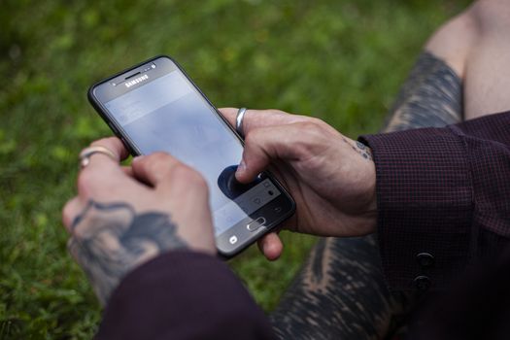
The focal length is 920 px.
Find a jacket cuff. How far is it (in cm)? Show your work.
Pixel: (422, 206)
Opposite edges: (418, 130), (425, 288)
Apparent size = √((425 - 418)² + (288 - 130)²) = 158 px
True size ≈ 10.6 cm
Distance from the camera = focal length · true size / apparent size = 920 · 10.6 / 158 = 61.7 cm
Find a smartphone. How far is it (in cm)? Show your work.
Pixel: (191, 141)
Opposite edges: (119, 73), (271, 228)
Apparent size = √((271 - 119)² + (228 - 73)²) = 217 px
True size ≈ 15.1 cm
Distance from the camera = focal length · true size / apparent size = 920 · 15.1 / 217 = 64.0 cm
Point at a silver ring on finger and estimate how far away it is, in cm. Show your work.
Pixel: (240, 121)
Opposite edges: (241, 108), (241, 137)
Apparent size = 137 - 108 = 29 px
True size ≈ 2.1 cm
Distance from the camera = focal length · true size / apparent size = 920 · 2.1 / 29 = 66.6 cm
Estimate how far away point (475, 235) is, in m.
0.610
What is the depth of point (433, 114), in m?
0.717
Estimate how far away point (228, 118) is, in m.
0.668
